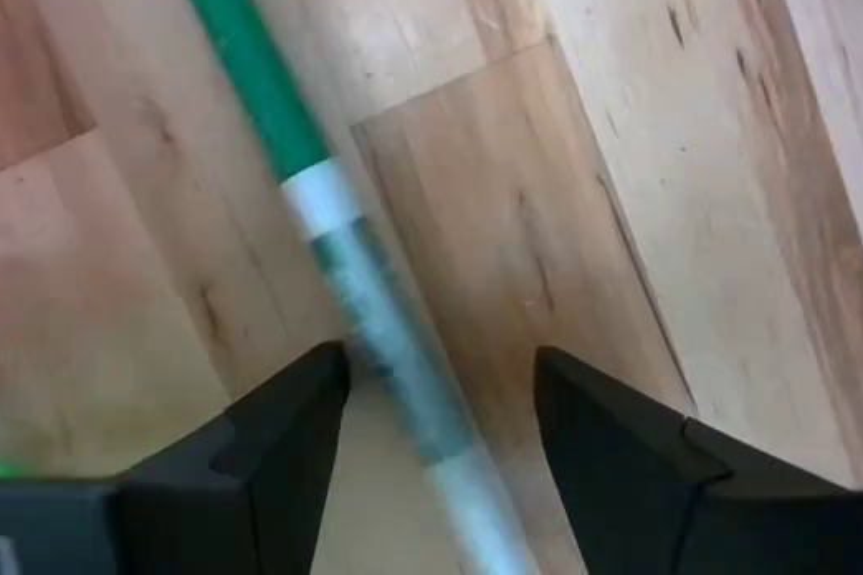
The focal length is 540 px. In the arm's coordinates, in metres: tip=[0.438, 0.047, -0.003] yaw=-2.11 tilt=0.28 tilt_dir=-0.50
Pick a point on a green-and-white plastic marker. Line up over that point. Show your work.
Green-and-white plastic marker: pixel (343, 278)
Spot straight below the gripper: (446, 375)
Offset right in the image ≈ -0.019 m
Offset up in the image ≈ 0.021 m
Image right, in the arm's axes = (cos(yaw), sin(yaw)) = (cos(-2.11), sin(-2.11)) = (-0.513, -0.858)
Image up, in the arm's axes = (-sin(yaw), cos(yaw)) = (0.858, -0.513)
Move = offset right × image right + offset up × image up = -0.019 × (-0.513, -0.858) + 0.021 × (0.858, -0.513) = (0.028, 0.006) m
Goal = tip + move = (0.438, 0.047) + (0.028, 0.006) = (0.466, 0.053) m
Length of the move = √(0.028² + 0.006²) = 0.029 m
Lined up before moving (within 0.02 m)? 0.029 ≥ 0.02, so no
